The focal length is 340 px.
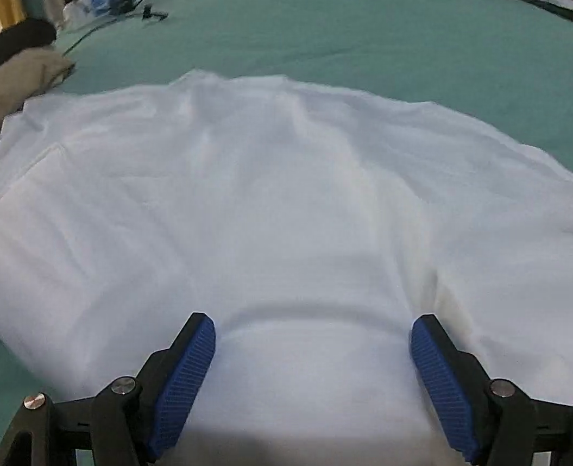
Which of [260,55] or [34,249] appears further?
[260,55]

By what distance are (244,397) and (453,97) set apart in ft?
0.94

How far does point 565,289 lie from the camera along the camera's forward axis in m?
0.13

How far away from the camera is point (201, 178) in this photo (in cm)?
18.5

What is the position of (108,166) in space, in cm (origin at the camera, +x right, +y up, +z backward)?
(-12.0, 4.4, -20.0)

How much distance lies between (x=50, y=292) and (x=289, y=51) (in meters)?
0.31

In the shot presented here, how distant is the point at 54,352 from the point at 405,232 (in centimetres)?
17.8

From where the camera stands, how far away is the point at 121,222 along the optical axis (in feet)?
0.55

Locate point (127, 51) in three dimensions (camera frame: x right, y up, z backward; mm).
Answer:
(-226, 250, -381)

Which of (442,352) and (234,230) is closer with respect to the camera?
(442,352)

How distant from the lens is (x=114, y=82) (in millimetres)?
321

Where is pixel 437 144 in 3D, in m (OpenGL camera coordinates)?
(0.097, 0.058, -0.197)

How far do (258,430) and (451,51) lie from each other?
1.370 feet

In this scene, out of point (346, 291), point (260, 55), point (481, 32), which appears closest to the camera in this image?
point (346, 291)

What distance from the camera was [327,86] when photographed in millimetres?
258

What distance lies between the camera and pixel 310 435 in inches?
4.03

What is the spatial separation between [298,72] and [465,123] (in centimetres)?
15.8

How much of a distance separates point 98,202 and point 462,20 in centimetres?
57.9

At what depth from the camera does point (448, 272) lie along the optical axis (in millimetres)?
137

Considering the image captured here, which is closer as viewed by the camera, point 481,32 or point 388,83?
point 388,83

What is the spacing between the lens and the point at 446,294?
0.13 m

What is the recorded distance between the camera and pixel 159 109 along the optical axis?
241 millimetres

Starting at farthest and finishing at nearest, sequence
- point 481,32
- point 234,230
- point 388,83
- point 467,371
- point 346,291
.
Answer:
point 481,32 → point 388,83 → point 234,230 → point 346,291 → point 467,371
